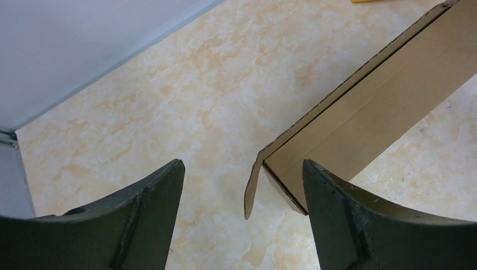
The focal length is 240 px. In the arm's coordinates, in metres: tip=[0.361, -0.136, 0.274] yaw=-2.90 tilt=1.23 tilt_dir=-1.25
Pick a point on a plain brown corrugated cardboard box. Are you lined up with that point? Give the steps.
Plain brown corrugated cardboard box: at (396, 88)
Going straight down, the gripper lands at: (276, 202)
Offset right in the picture ≈ 0.127 m
Offset up in the picture ≈ 0.081 m
Picture right, in the arm's axes = (cos(yaw), sin(yaw)) = (cos(-2.90), sin(-2.90)) = (-0.971, -0.239)
Picture up, in the arm's axes = (-sin(yaw), cos(yaw)) = (0.239, -0.971)
Move = offset right · picture right + offset up · picture up = 0.127 · (-0.971, -0.239) + 0.081 · (0.239, -0.971) = (-0.104, -0.109) m
New position = tip + move = (0.361, -0.136) + (-0.104, -0.109) = (0.257, -0.245) m
Distance to move = √((-0.104)² + (-0.109)²) = 0.151 m
Lined up (within 0.02 m)? 0.151 ≥ 0.02, so no
